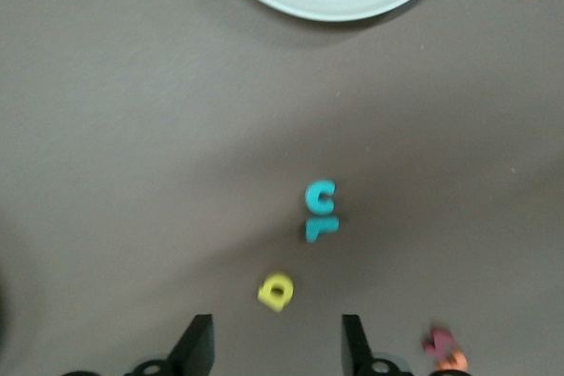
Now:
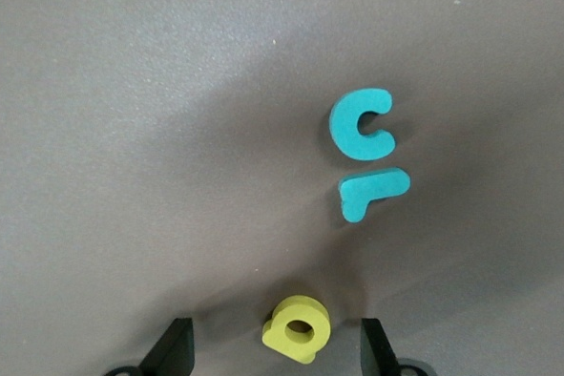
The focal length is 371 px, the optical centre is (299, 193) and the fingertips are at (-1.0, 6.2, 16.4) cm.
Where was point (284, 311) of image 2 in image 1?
[270, 280]
